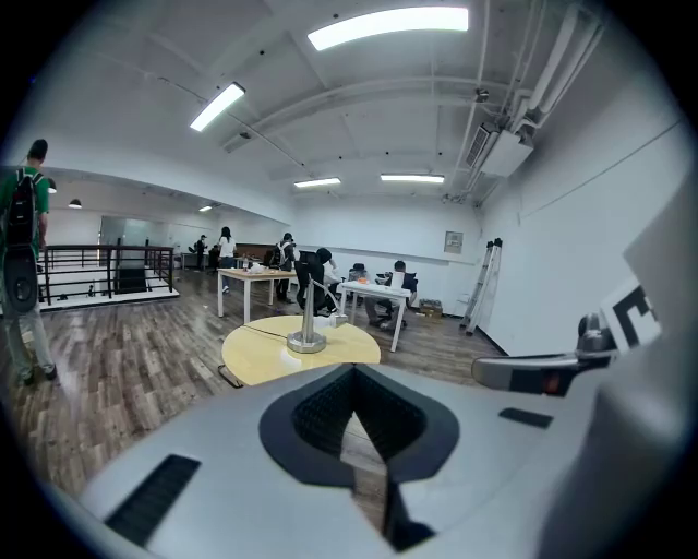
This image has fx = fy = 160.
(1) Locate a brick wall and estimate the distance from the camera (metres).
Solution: I can't answer that: there isn't a brick wall in the photo.
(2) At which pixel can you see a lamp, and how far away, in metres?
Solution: <305, 326>, 0.58 m
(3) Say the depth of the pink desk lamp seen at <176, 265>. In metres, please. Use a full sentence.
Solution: No pink desk lamp in view, so I can't say.
